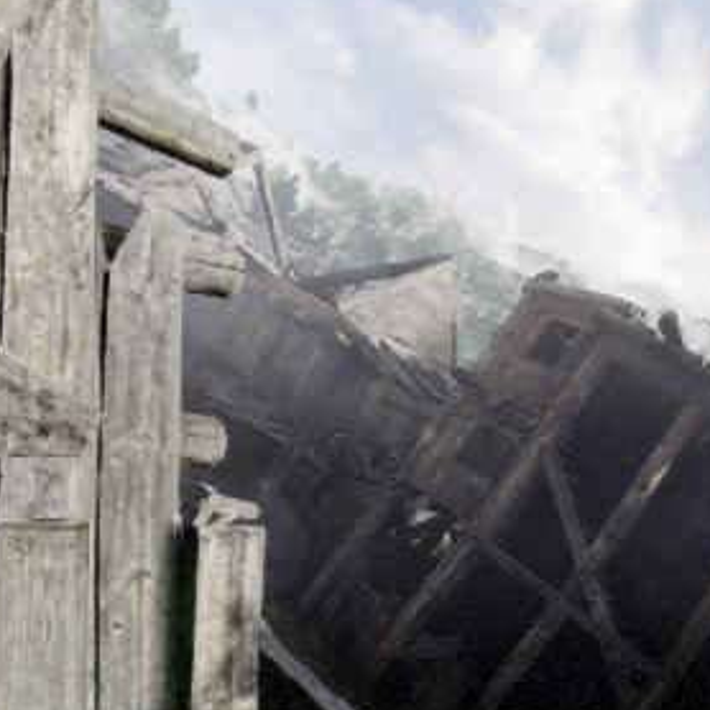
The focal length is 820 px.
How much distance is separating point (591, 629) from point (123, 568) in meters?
14.8

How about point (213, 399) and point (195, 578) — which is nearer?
point (195, 578)

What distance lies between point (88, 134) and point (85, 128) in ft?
0.07

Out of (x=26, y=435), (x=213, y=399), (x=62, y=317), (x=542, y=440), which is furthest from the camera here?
(x=213, y=399)

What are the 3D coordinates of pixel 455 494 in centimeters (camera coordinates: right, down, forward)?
(227, 321, 1819)

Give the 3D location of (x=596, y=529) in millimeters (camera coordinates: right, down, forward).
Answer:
(5578, 4127, 18659)

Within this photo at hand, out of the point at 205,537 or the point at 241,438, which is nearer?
the point at 205,537

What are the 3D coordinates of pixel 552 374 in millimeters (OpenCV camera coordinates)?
(4338, 527, 18137)

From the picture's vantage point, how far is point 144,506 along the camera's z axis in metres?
3.20

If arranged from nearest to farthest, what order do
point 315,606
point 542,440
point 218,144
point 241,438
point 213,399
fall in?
point 218,144, point 542,440, point 315,606, point 213,399, point 241,438

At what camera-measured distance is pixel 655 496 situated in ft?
59.9

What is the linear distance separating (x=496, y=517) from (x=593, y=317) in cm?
474

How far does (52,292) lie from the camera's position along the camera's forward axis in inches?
121

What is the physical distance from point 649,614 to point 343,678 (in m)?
6.93

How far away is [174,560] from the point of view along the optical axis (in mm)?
3268

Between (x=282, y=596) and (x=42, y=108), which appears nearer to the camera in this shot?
(x=42, y=108)

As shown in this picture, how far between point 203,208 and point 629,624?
25.3 metres

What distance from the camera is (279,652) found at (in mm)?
6122

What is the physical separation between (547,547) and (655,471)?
367 cm

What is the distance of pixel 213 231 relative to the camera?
983 inches

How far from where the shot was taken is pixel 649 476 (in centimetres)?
1645

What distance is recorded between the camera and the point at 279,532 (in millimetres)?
21477

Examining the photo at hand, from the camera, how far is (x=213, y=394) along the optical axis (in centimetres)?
1959
